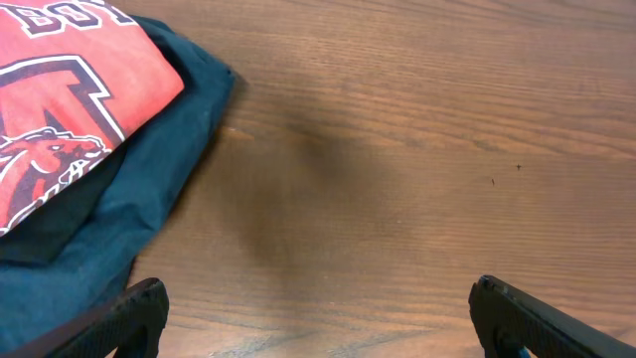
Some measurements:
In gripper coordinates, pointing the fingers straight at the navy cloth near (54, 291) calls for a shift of 6.9 in to the left and 3.4 in down.
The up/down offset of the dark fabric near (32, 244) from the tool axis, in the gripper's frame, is 2.3 in down.
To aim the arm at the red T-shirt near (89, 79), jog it 5.5 in to the left and 1.6 in up.
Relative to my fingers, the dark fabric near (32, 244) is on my left.
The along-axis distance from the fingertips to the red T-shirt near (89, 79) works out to 5.1 in.
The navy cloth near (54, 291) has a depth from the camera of 8.3 in.
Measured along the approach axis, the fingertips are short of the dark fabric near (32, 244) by 3.8 in.
